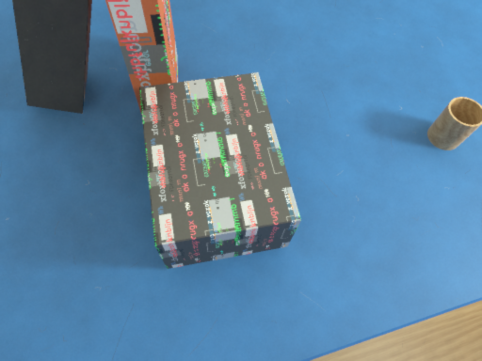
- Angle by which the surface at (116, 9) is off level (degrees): 90
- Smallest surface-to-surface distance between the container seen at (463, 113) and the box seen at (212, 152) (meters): 0.161
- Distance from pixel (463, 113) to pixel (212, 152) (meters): 0.242
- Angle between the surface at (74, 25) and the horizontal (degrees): 90
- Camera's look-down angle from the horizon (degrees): 63
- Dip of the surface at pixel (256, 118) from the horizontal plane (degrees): 0
